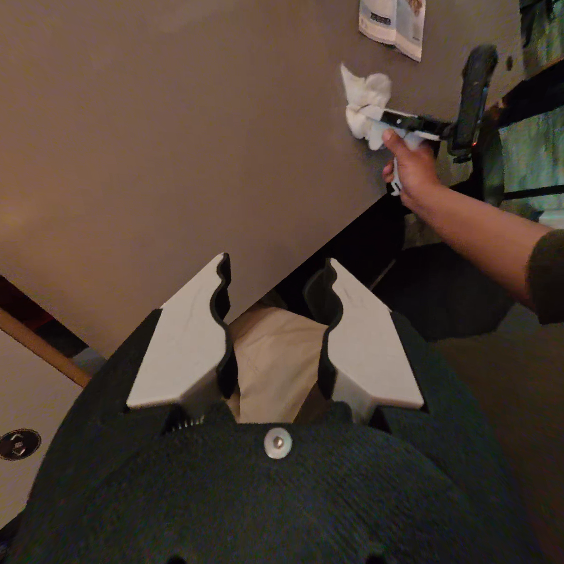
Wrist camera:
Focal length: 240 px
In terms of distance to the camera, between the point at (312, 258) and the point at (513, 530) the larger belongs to the point at (312, 258).
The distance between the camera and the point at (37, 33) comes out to 0.234 meters.
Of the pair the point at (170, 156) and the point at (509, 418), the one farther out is the point at (170, 156).
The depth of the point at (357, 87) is 0.406 meters.
